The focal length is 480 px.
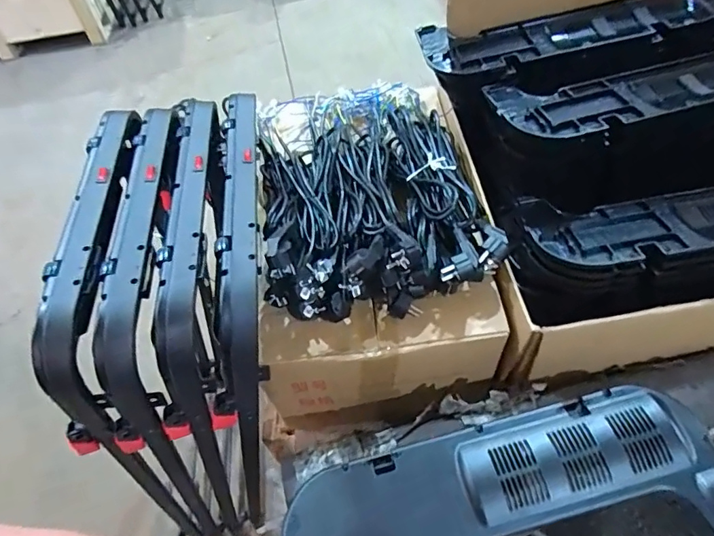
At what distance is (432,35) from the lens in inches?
32.38

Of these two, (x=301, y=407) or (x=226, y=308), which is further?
(x=301, y=407)

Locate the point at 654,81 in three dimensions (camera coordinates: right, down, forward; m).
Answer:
(0.449, -0.282, 0.701)

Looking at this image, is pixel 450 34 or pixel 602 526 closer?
pixel 602 526

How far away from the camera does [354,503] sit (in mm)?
533

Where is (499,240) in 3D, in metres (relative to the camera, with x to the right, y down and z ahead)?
(0.181, -0.035, 0.603)

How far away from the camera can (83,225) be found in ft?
2.022

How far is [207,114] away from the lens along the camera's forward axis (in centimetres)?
73.9

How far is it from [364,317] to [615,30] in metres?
0.615

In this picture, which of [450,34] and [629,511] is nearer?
[629,511]

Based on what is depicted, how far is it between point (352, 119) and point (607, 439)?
648mm

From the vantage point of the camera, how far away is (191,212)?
62.8 centimetres

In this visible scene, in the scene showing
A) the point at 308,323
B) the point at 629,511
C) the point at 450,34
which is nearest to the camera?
the point at 308,323

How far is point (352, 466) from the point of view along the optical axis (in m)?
0.557

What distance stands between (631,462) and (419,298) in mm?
303

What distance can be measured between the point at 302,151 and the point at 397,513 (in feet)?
1.921

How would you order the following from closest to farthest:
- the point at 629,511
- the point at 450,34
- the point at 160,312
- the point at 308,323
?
1. the point at 160,312
2. the point at 308,323
3. the point at 629,511
4. the point at 450,34

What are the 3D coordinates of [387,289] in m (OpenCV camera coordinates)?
(0.039, 0.026, 0.616)

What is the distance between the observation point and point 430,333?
62.4cm

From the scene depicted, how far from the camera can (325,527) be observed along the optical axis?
52.1 cm

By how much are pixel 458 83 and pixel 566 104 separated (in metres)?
0.174

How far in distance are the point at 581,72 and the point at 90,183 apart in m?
0.755

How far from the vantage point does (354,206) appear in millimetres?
699
